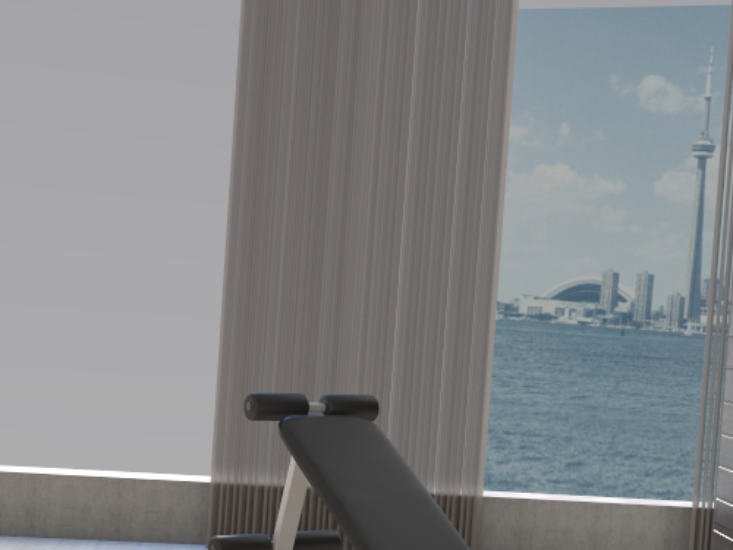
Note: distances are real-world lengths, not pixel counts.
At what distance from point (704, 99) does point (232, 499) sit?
3098cm

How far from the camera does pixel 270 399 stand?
382cm

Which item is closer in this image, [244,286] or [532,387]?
[244,286]

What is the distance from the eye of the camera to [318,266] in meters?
5.37

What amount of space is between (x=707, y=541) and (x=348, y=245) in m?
1.99

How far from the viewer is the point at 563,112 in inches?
1420

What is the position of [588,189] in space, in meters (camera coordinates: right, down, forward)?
(6.10, -2.35, 35.59)

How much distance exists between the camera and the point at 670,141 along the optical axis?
34.7m

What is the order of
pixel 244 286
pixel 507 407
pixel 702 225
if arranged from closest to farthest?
1. pixel 244 286
2. pixel 702 225
3. pixel 507 407

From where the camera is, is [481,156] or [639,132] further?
[639,132]

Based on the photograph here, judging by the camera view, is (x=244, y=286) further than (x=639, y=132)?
No

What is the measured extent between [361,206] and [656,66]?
102 ft

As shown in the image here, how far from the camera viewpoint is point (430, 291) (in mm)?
5395

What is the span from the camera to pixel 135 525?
5378mm

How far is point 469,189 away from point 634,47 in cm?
3118

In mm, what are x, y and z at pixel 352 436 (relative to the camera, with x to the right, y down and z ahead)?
(-41, 474, 3823)

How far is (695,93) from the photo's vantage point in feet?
113

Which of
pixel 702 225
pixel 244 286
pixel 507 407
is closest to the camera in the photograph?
pixel 244 286

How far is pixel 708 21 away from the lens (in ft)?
113

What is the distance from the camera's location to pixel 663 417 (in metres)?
34.3

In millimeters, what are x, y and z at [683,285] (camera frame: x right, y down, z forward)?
(8473, 251, 34216)

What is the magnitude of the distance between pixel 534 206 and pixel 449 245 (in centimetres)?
3123

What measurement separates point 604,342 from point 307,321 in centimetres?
3057
